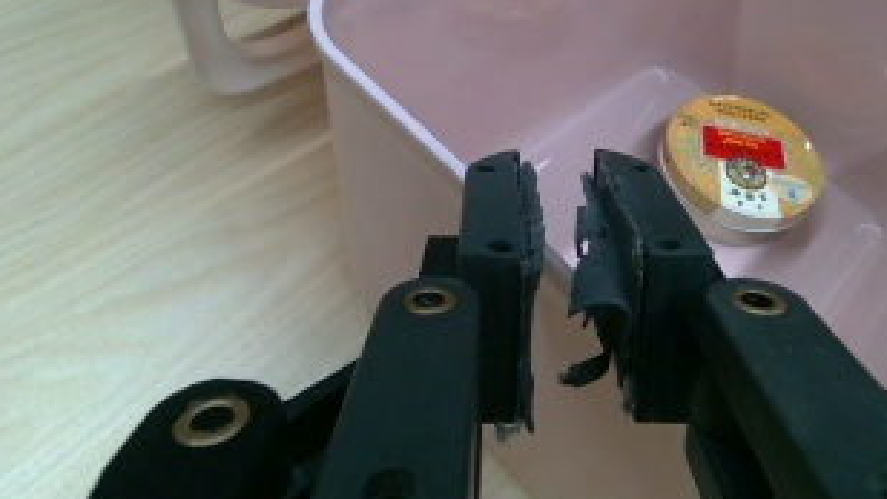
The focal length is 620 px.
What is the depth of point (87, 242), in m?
0.232
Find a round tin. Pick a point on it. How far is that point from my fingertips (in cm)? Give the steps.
Where the fingertips would meet: at (561, 210), depth: about 11.2 cm
Round tin: at (739, 162), depth: about 26.6 cm
Forward = object depth - fingertip depth = 26.6 - 11.2 = 15.4 cm
Right of the fingertips: about 9.1 cm
Down from the fingertips: about -1.1 cm
Total distance = sqrt(forward^2 + right^2 + down^2) = sqrt(15.4^2 + 9.1^2 + (-1.1)^2) = 17.9 cm
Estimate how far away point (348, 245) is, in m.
0.205
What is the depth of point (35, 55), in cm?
28.3
